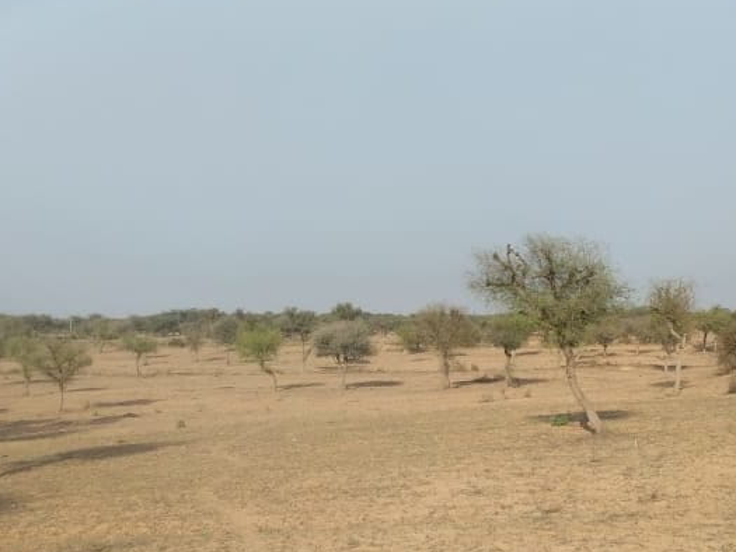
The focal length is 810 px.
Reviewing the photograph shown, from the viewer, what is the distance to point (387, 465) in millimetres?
19515

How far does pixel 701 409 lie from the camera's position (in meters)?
26.2

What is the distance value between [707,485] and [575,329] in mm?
8511

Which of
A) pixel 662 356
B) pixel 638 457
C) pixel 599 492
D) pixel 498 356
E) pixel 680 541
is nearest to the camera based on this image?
pixel 680 541

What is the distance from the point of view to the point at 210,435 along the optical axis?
29981 mm

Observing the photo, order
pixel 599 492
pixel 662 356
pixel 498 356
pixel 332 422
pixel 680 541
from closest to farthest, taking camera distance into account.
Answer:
pixel 680 541
pixel 599 492
pixel 332 422
pixel 662 356
pixel 498 356

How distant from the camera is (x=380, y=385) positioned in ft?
168

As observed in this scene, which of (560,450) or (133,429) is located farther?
(133,429)

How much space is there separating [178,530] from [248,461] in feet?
26.1

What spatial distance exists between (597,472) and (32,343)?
5777 cm

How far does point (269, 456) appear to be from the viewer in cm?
2326

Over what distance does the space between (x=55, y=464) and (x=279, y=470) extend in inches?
318

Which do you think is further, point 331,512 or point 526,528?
point 331,512

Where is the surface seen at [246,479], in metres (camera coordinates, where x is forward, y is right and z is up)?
(19.27, -2.87, -4.83)

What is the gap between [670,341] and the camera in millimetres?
48607

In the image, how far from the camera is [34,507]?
57.4ft

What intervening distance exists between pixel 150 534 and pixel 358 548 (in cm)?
429

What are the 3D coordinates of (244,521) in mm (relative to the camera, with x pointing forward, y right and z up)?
(14629, -2203, -4421)

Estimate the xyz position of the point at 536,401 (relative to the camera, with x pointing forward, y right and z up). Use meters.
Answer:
(35.06, 7.42, -5.54)

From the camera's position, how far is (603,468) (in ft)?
54.9

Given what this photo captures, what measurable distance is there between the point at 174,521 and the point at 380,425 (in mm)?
14734

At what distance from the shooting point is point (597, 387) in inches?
1595

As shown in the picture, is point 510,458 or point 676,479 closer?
point 676,479
